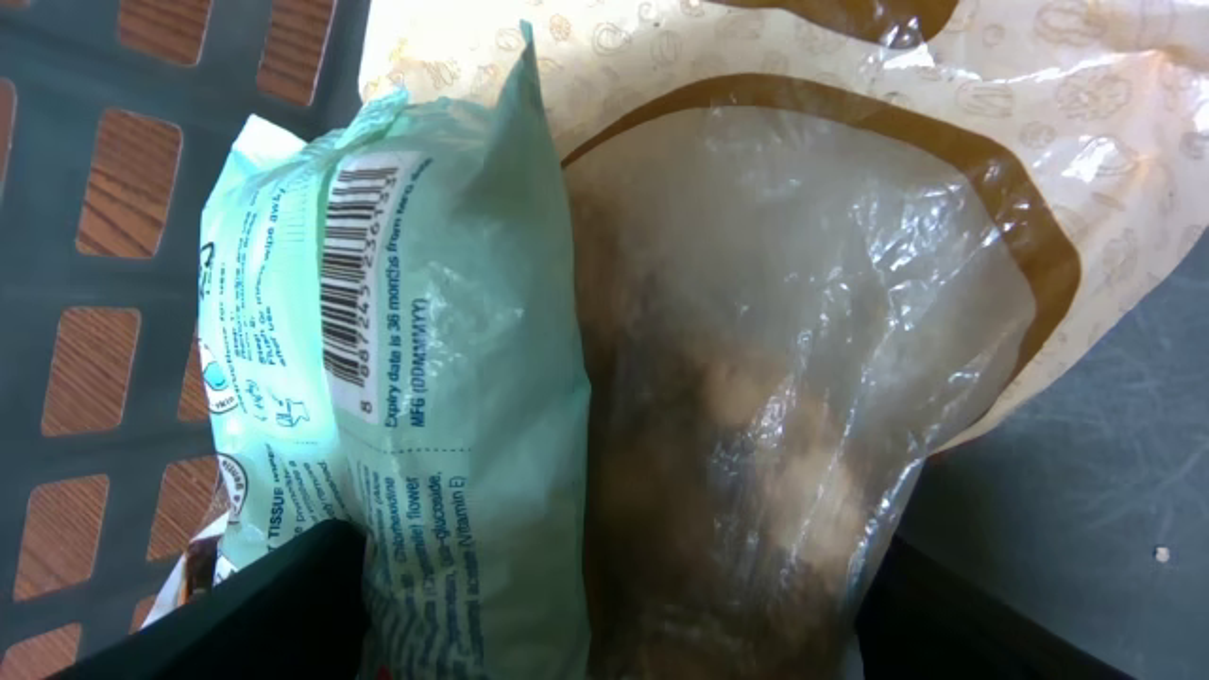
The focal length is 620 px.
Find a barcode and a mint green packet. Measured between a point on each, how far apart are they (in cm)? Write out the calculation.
Barcode: pixel (363, 186), depth ≈ 6.8 cm
Mint green packet: pixel (388, 331), depth ≈ 6.5 cm
Offset in the image plane ≈ 1.7 cm
Depth offset = 6.8 − 6.5 = 0.3 cm
Total distance = √(offset in the image plane² + depth offset²) = √(1.7² + 0.3²) = 1.7 cm
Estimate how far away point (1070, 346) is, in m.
0.089
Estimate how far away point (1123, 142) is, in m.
0.080
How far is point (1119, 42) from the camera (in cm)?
8.0
